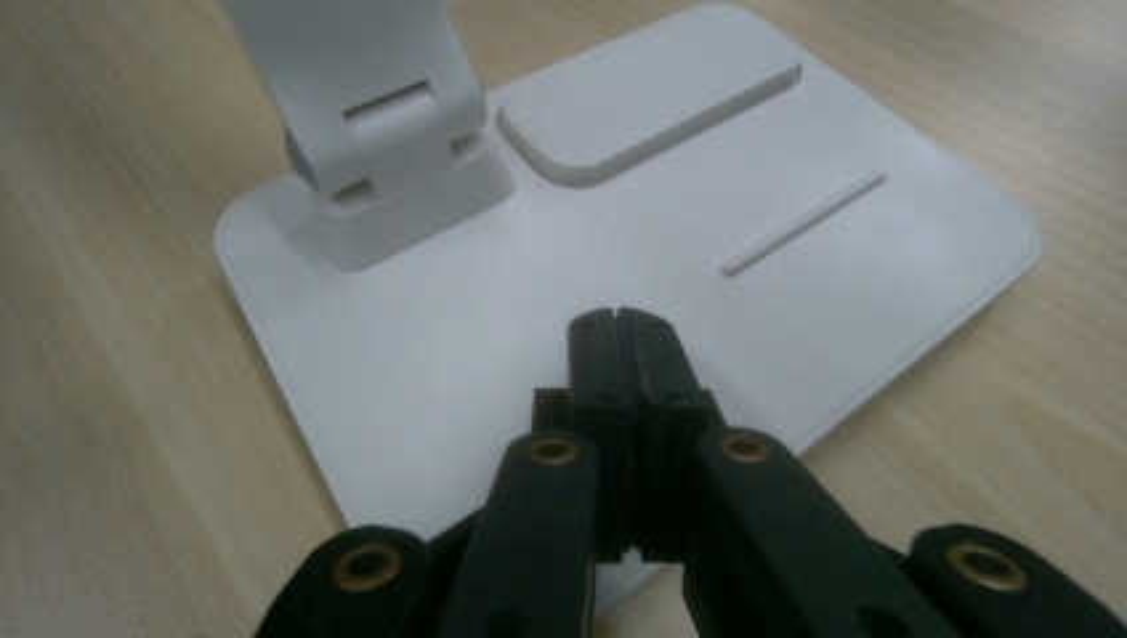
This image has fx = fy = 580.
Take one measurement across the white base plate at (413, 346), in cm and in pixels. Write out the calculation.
Real size: about 17.4 cm
Edge pixels: (275, 372), (980, 177)
Size in pixels = sqrt((980 - 275)^2 + (372 - 177)^2) = 731 px
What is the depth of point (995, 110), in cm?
18.7
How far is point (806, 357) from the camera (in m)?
0.12
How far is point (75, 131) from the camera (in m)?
0.18
